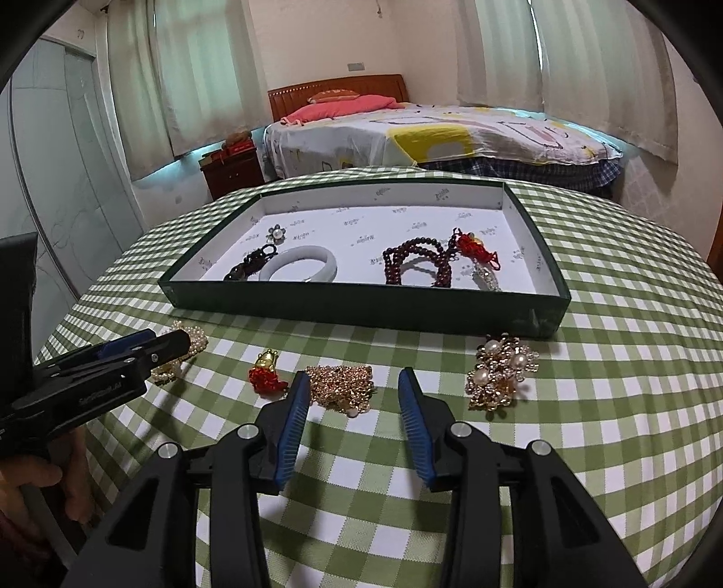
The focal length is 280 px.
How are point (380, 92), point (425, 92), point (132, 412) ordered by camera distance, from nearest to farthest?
point (132, 412), point (425, 92), point (380, 92)

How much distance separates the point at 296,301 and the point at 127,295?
12.07 inches

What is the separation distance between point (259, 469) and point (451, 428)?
2.29 inches

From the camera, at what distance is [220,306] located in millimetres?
214

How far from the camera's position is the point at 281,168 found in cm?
173.0

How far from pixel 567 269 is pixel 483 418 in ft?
0.567

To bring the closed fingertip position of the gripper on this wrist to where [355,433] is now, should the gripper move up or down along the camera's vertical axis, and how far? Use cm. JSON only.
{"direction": "down", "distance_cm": 2.5}

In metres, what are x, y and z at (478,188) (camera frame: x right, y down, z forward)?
(0.149, -0.143, 0.279)

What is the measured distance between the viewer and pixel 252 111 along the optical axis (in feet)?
5.896

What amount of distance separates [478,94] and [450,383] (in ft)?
7.309

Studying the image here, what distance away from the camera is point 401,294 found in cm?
15.4

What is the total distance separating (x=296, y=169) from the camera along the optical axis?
1.292 m

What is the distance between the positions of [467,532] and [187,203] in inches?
109.06

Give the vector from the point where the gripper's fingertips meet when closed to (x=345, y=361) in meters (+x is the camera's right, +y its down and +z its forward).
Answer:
(-0.005, -0.006, 0.036)

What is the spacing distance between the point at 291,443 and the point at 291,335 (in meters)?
0.112

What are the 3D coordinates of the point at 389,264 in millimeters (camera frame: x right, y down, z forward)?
(28, -34, 207)

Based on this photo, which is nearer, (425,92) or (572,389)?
(572,389)

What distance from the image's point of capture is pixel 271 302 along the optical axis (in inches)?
7.52

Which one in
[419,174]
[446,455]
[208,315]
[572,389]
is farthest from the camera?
[419,174]

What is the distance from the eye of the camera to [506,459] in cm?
6.6

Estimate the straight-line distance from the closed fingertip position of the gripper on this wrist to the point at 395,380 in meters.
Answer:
0.030

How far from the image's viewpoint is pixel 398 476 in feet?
0.358

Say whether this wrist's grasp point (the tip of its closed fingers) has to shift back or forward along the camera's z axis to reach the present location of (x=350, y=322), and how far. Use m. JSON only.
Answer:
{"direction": "forward", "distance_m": 0.055}

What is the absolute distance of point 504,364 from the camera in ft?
0.416

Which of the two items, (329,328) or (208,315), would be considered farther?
(208,315)

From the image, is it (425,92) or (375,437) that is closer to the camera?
(375,437)

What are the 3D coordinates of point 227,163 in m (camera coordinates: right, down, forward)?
(-0.967, -1.130, 1.766)
